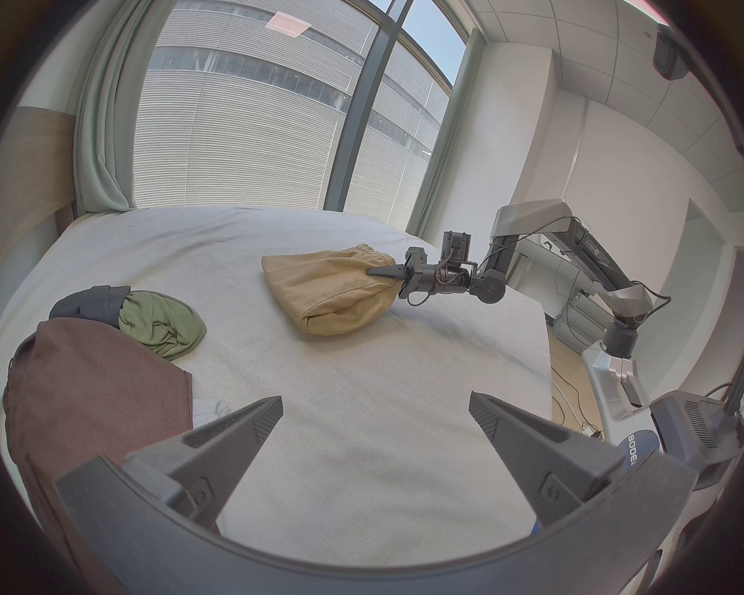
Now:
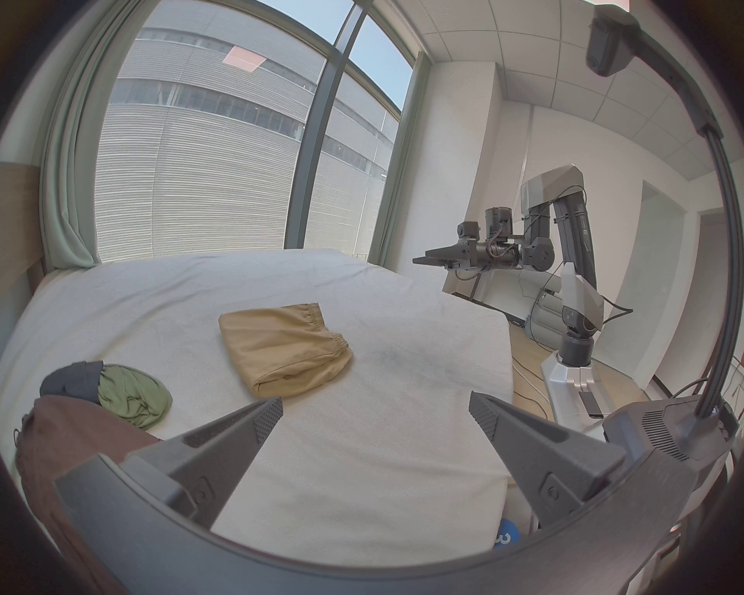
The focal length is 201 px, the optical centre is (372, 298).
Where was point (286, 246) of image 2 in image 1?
[326, 209]
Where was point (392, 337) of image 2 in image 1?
[439, 302]
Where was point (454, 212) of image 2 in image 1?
[499, 194]
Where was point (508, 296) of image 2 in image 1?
[541, 290]
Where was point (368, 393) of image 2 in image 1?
[420, 349]
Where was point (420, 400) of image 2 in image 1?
[471, 364]
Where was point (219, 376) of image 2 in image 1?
[261, 312]
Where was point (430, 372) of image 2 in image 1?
[478, 340]
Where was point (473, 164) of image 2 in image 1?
[523, 148]
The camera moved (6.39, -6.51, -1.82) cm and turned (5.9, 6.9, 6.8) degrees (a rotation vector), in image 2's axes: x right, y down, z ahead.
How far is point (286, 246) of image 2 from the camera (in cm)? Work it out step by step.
Same point in image 1: (326, 209)
Lens distortion: small
Without the rotation = (326, 209) rotated by (-5.9, -6.9, -6.8) degrees = (293, 237)
Parallax in y = 237 - 246 = -9 px, too small to triangulate
Estimated depth ≈ 148.8 cm
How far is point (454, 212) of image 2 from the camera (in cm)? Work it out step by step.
Same point in image 1: (499, 194)
Lens distortion: too large to triangulate
Estimated depth ≈ 180.3 cm
